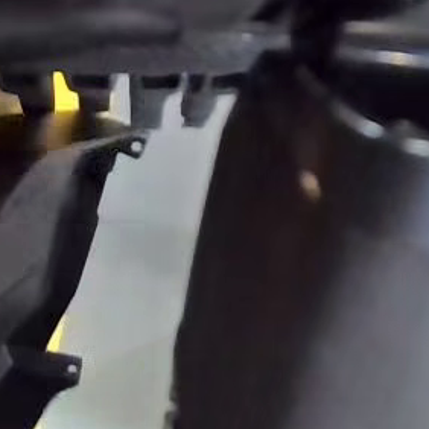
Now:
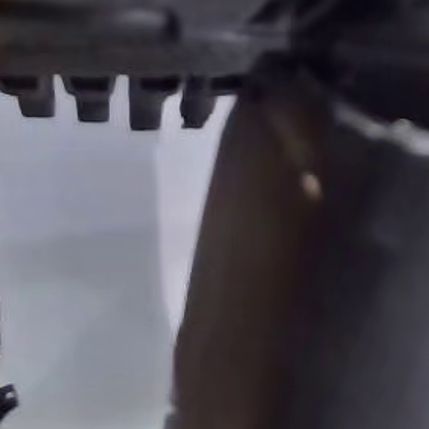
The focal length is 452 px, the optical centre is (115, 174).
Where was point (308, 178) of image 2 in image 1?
on the gripper
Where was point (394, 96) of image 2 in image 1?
on the gripper
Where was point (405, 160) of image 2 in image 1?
on the gripper
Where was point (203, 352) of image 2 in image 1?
on the gripper
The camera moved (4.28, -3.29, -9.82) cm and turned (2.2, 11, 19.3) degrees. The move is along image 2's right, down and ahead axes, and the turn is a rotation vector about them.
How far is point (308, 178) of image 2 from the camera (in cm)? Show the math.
Same point in image 1: it moves with the camera, so can't triangulate
Estimated depth ≈ 4.6 cm
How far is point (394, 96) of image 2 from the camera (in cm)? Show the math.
Same point in image 1: it moves with the camera, so can't triangulate
Estimated depth ≈ 5.1 cm
